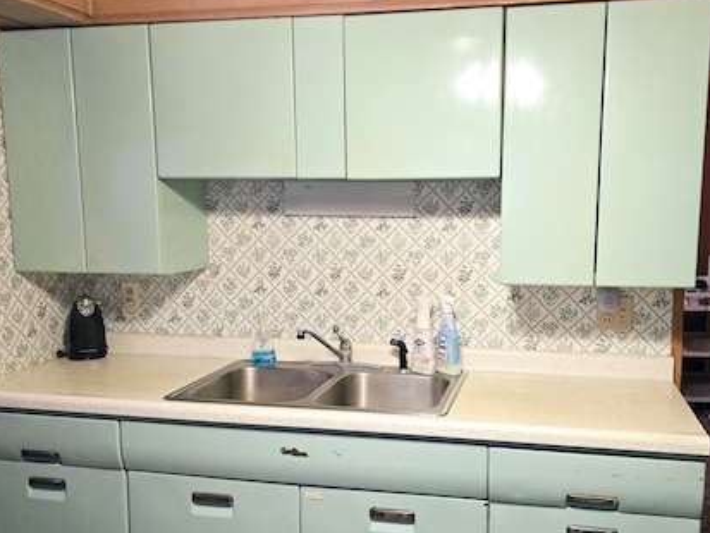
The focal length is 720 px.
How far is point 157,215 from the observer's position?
2.36 metres

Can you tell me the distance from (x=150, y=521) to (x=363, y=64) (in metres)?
1.47

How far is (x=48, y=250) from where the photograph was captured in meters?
2.46

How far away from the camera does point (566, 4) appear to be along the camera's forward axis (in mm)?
1991

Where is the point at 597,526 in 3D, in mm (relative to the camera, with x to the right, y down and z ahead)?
(615, 661, 1747)

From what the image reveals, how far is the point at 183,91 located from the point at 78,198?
19.8 inches

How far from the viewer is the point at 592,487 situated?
1738mm

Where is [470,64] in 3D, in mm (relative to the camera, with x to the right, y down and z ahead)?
(326, -564, 2046)

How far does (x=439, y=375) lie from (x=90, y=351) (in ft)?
4.17

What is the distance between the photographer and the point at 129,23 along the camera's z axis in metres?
2.33

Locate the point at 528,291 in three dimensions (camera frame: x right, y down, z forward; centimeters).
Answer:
(58, 8, 236)

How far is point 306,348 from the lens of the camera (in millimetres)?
2553

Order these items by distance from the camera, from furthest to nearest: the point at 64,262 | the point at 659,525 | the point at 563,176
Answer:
1. the point at 64,262
2. the point at 563,176
3. the point at 659,525

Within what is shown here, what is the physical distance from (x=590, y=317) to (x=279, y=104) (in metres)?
1.19

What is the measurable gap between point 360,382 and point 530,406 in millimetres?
631

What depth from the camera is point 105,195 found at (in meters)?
2.39

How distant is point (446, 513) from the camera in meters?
1.85

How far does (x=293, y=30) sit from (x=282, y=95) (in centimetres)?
19

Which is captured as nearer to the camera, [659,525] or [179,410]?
[659,525]

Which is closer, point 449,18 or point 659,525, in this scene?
point 659,525

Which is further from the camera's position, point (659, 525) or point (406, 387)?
point (406, 387)

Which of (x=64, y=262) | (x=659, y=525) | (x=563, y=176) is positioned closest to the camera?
(x=659, y=525)

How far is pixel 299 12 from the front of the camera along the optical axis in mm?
2177
